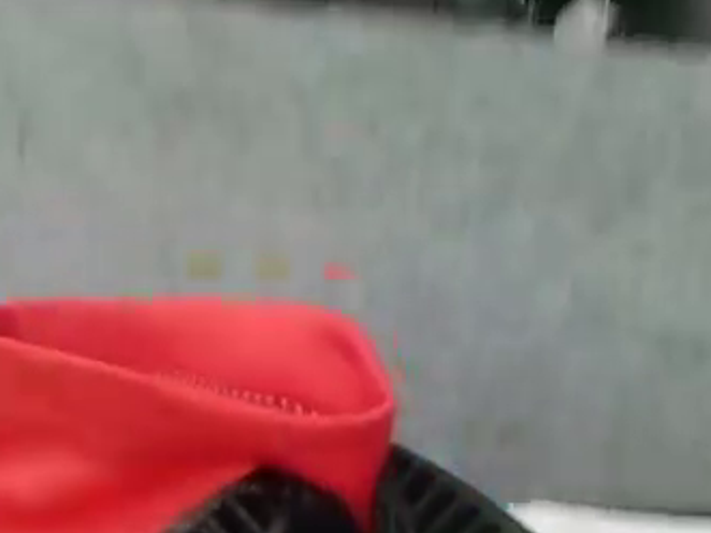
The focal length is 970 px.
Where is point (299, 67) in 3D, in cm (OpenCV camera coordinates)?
(-2.4, -8.7, 44.1)

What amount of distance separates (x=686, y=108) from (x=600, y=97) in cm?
4.0

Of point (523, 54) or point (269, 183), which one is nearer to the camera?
point (269, 183)

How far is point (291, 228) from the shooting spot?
0.391 m

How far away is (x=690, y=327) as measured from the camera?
1.223 feet

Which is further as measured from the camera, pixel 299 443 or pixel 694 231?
pixel 694 231

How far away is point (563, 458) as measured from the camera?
33.8 cm

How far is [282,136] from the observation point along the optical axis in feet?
1.371

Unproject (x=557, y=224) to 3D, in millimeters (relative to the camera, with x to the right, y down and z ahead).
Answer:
(83, -17, 398)

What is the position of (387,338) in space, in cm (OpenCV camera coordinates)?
(1.2, 2.7, 36.3)

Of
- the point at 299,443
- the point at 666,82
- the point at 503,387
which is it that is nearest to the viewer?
the point at 299,443

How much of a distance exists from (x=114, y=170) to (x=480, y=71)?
0.548 ft

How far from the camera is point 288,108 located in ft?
1.401

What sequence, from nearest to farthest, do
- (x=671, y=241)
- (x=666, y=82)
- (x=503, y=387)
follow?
(x=503, y=387) < (x=671, y=241) < (x=666, y=82)

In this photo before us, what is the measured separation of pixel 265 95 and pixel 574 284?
157mm

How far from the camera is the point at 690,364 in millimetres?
363

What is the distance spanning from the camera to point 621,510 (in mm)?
328

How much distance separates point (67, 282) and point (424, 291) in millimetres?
134

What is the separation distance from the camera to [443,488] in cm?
12.1

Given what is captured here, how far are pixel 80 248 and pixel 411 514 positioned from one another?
0.941 ft

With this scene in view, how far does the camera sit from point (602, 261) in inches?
15.33

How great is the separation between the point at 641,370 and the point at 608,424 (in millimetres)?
28
